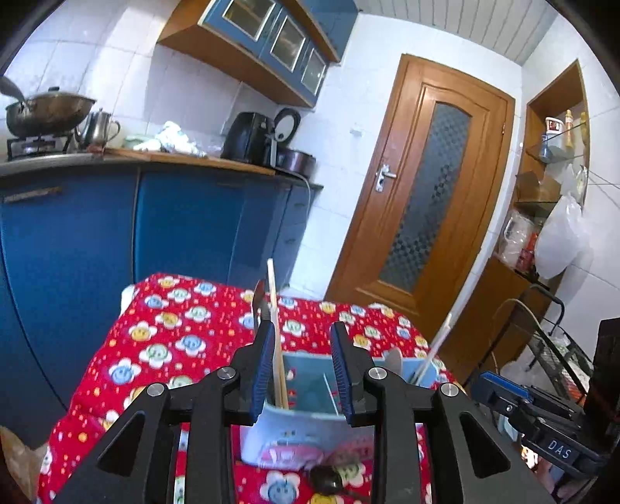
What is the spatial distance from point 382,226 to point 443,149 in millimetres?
657

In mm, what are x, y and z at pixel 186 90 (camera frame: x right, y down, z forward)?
(-575, -853, 830)

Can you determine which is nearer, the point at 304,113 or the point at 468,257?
the point at 468,257

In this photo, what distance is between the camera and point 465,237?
1259 mm

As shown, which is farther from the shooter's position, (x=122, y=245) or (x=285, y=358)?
(x=122, y=245)

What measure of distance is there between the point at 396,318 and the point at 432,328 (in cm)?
118.6

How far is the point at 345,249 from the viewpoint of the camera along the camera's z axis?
1.568 metres

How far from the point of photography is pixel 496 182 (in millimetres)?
1085

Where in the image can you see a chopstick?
(276, 330)

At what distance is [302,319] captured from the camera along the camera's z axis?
1.389 ft

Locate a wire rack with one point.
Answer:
[557, 349]

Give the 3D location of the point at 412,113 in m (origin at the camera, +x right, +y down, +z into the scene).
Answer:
(0.682, -0.963, 1.177)

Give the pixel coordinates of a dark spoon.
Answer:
[325,479]

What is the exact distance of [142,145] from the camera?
0.505 meters

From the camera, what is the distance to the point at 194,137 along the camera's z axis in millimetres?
1037

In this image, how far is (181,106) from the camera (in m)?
0.861

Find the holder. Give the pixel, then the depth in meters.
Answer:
(306, 423), 0.136 meters

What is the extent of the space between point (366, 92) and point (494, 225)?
47.43 inches

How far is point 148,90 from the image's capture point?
654 mm

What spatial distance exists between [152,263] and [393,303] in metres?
1.422

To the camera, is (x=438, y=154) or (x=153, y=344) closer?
(x=153, y=344)
